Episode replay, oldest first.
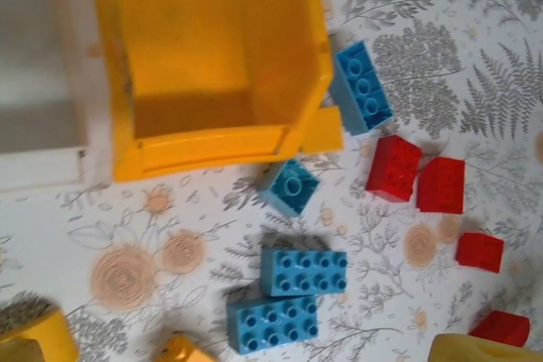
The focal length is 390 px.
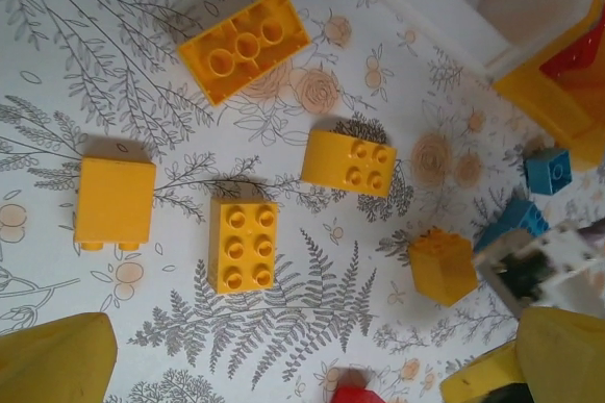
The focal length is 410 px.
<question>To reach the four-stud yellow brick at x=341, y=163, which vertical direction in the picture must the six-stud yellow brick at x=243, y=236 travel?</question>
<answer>Up</answer>
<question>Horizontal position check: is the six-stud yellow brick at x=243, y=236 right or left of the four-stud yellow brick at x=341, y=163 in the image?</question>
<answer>Left</answer>
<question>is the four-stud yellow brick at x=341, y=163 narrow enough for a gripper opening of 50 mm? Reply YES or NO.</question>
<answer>YES</answer>
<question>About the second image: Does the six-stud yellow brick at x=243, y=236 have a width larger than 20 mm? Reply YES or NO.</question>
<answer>YES</answer>
